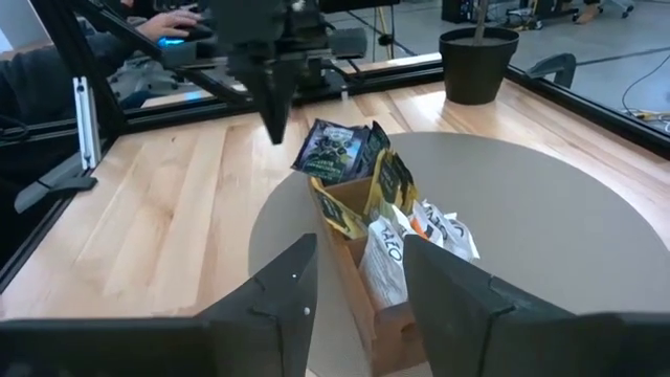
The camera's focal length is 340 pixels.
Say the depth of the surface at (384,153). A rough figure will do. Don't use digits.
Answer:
three hundred six millimetres
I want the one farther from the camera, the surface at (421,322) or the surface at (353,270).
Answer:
the surface at (353,270)
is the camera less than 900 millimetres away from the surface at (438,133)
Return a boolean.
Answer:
true
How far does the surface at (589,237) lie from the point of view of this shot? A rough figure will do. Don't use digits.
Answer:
three hundred eleven millimetres
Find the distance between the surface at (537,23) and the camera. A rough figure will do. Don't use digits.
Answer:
three thousand eight hundred sixty millimetres
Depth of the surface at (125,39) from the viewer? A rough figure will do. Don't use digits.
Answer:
five hundred fifty millimetres
